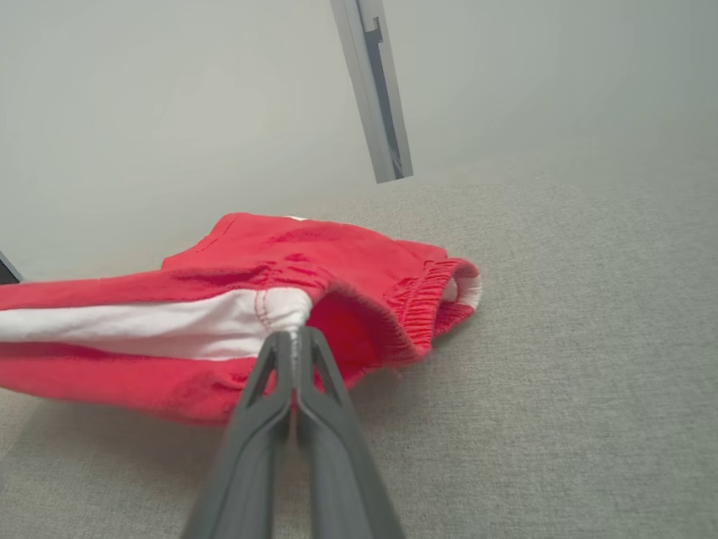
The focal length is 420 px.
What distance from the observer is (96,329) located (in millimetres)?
131

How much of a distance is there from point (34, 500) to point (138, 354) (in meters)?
0.20

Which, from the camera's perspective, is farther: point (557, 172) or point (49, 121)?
point (49, 121)

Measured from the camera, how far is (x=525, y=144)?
2.475 ft

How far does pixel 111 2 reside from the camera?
65.1cm

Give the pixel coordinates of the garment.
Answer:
(289, 260)

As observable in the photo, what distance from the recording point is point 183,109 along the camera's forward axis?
0.74 meters

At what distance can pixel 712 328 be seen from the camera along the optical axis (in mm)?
223

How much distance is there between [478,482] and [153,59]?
31.45 inches

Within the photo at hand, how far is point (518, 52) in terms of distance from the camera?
0.68 meters

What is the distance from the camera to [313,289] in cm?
11.6

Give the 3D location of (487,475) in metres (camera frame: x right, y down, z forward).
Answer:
(0.056, 0.091, 0.187)

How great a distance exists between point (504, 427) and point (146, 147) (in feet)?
2.67

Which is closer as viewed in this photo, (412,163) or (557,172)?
(557,172)

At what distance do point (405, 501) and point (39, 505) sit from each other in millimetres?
230

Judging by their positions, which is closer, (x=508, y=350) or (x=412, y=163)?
(x=508, y=350)

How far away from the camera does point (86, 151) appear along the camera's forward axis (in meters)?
0.78

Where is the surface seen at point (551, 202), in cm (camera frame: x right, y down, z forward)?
(14.6, -5.1, 35.2)
